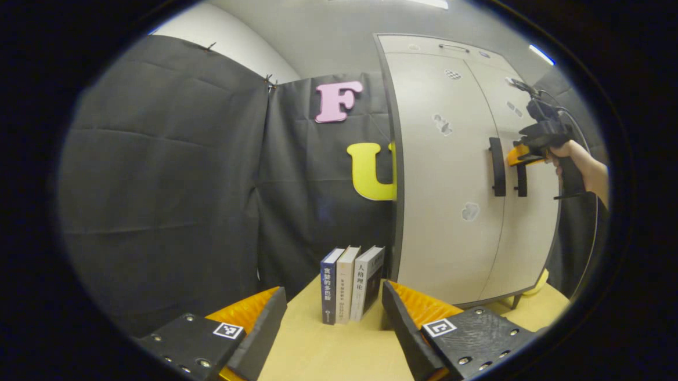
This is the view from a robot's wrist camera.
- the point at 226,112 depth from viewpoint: 30.0 inches
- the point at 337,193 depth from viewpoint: 36.4 inches
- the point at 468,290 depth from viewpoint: 12.5 inches
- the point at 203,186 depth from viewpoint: 26.3 inches
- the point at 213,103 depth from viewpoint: 27.0 inches
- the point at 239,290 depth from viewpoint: 29.3 inches
